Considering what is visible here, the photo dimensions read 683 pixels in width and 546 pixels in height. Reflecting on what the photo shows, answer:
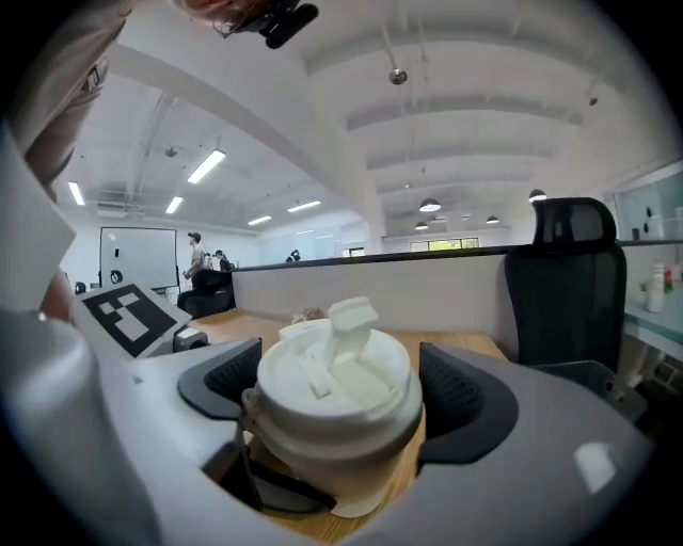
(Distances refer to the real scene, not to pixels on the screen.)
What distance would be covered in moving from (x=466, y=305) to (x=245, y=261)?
23.835 feet

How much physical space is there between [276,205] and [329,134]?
4.61 metres

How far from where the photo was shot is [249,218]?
627.5 cm

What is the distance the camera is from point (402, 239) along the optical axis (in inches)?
239.95

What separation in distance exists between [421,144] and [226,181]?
532.1 cm

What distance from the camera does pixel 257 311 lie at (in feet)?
2.69

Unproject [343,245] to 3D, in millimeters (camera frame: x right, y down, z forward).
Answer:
(78, -761, 5451)

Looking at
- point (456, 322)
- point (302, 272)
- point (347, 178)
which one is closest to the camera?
point (456, 322)

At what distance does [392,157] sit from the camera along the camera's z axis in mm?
3667

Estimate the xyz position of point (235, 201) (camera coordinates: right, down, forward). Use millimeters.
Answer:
(-3857, -2461, 5068)

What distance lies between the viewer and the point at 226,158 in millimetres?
2877

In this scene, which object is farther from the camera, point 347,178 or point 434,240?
point 434,240

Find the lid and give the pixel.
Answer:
(333, 363)

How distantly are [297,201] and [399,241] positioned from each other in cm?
422.0

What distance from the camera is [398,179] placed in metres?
4.61

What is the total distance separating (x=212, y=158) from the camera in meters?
1.86

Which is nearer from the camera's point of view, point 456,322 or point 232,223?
point 456,322

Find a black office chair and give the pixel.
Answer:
[566, 287]

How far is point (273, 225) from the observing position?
6.10 meters
